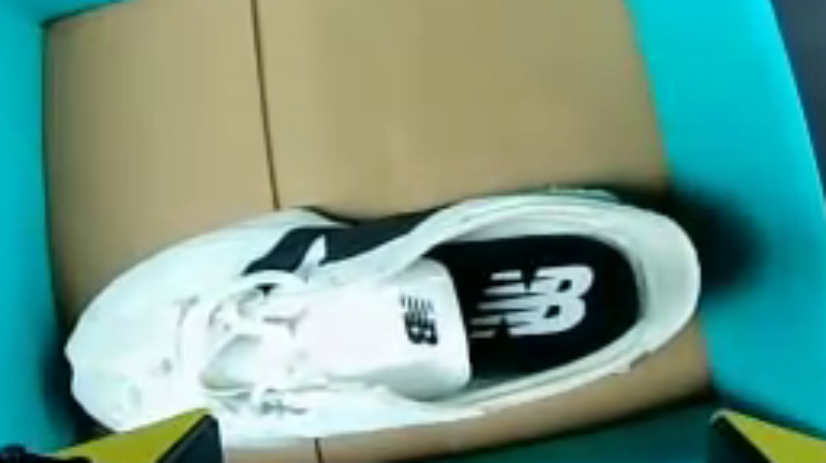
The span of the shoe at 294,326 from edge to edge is 8.2 centimetres.
